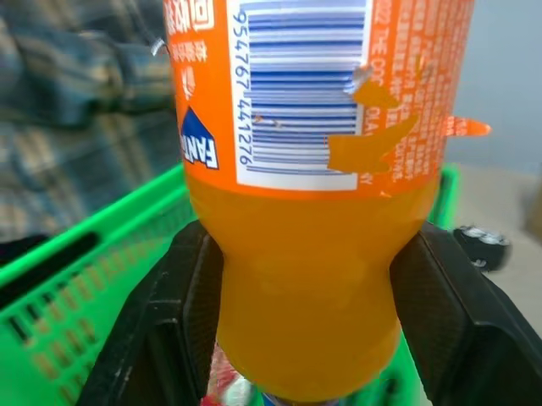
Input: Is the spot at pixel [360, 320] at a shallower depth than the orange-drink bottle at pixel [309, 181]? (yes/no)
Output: no
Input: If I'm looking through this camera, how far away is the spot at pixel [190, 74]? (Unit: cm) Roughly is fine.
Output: 6
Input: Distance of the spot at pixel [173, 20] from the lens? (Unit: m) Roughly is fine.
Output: 0.06
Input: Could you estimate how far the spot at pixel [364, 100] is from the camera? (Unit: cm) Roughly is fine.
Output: 6
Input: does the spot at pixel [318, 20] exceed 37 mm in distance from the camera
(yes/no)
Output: yes
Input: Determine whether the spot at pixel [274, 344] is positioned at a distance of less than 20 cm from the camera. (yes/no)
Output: yes
